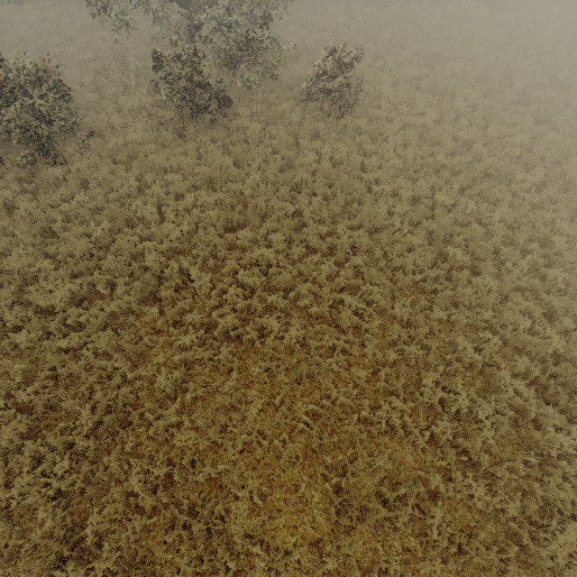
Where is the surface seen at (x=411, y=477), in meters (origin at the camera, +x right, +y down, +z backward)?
(2.43, 3.73, -5.70)

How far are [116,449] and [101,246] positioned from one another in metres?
5.80

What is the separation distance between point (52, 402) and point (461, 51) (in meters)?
24.1

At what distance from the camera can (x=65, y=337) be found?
7.25 m

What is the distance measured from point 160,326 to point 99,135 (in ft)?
32.2

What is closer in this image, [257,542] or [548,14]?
[257,542]

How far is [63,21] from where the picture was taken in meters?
17.5

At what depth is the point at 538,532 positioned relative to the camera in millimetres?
5414

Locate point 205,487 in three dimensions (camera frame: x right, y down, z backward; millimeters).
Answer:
(-1640, 3908, -5672)

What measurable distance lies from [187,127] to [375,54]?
1148 centimetres

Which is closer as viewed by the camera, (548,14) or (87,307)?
(87,307)

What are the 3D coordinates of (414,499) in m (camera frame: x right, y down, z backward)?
(2.34, 3.94, -5.38)

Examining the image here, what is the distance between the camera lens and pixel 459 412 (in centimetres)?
637

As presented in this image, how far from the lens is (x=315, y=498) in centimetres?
562

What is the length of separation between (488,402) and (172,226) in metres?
9.22

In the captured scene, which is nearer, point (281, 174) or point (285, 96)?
point (281, 174)

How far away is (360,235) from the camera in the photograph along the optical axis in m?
8.90

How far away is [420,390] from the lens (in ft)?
21.5

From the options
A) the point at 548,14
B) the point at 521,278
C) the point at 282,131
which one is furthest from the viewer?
the point at 548,14

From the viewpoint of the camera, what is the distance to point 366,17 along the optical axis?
1925 centimetres

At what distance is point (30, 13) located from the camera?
18141mm

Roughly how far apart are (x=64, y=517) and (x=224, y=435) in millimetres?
3092

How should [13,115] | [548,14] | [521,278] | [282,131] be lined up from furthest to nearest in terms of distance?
1. [548,14]
2. [282,131]
3. [13,115]
4. [521,278]
